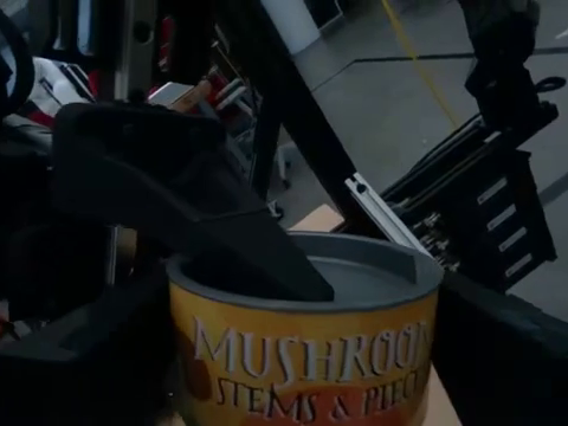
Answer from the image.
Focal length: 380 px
point (277,69)–the yellow mushroom label at (303,356) distance (inches) = 14
point (491,89)–point (137,198) distance (inches) = 20
point (369,146)–point (294,397) distance (inches) = 106
point (373,115)–point (562,70) distance (inches) = 48
point (137,198) distance from viewpoint (inches) = 4
distance camera to point (277,69) (inches) = 15
nearer item, point (491,89) vs the yellow mushroom label at (303,356) = yellow mushroom label at (303,356)
